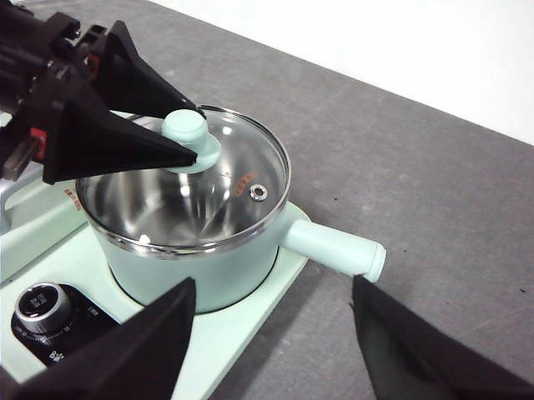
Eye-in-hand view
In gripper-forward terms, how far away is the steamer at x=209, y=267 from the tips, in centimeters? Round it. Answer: 12
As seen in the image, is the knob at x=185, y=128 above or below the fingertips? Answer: above
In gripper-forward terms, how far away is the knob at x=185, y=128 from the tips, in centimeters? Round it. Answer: 15
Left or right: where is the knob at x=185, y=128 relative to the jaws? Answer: left
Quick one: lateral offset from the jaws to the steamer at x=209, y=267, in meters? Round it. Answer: left by 0.04
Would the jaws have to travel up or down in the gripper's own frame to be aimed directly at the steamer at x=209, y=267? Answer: down
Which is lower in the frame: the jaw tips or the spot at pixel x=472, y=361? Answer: the spot at pixel x=472, y=361
